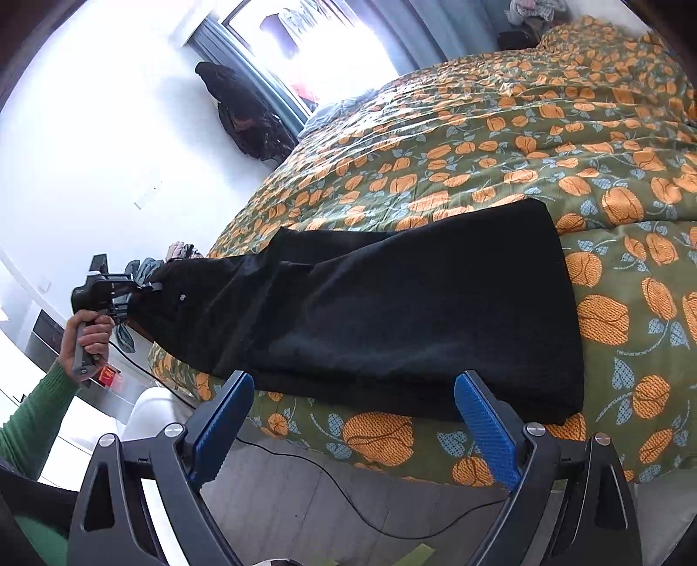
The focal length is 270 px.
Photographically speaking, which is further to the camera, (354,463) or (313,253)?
(313,253)

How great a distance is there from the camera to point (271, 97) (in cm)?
206.5

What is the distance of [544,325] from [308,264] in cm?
25.0

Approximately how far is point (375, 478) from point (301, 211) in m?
0.65

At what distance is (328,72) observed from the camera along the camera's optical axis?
2.24m

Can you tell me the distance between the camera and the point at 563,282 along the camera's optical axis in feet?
0.46

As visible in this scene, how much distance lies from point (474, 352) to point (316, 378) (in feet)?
0.40

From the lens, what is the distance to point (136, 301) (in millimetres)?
335

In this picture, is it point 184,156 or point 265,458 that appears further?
point 184,156

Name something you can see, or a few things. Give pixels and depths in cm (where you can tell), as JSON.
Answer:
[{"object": "black pants", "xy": [414, 313], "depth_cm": 19.5}, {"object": "black cable", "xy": [349, 500]}]

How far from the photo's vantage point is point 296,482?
0.65 meters

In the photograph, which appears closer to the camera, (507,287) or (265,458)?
(507,287)

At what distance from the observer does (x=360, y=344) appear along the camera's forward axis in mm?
202

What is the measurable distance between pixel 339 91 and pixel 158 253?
2.61 metres

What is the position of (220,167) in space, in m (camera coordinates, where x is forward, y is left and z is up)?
(2.075, 1.257, 1.240)

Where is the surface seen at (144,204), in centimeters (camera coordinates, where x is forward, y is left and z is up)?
(152.4, 163.2, 73.7)

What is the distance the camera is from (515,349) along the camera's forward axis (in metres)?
0.14

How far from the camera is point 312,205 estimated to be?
0.52 m
